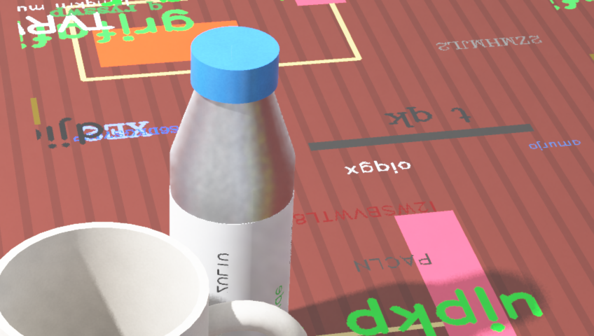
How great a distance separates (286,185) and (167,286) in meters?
0.055

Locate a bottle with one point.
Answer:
[235, 170]

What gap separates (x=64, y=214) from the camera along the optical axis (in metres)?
0.713

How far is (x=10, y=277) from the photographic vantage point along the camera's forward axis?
540mm

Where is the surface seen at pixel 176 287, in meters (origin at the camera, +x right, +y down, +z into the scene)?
(-0.041, 0.041, 0.555)

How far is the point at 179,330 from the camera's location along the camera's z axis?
511 millimetres

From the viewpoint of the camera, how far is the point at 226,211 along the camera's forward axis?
0.565m

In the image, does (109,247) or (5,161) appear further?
(5,161)

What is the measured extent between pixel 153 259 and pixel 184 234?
0.025 meters

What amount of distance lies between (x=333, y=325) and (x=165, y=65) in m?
0.216

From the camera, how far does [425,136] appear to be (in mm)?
778

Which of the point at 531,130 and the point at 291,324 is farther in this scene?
the point at 531,130

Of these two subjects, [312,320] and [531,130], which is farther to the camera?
[531,130]

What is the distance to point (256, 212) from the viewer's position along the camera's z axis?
22.36 inches

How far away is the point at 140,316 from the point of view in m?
0.573

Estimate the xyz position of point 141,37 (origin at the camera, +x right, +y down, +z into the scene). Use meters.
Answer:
(-0.080, -0.067, 0.845)

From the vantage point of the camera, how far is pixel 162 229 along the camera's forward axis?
707 millimetres

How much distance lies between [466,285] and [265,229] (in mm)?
139
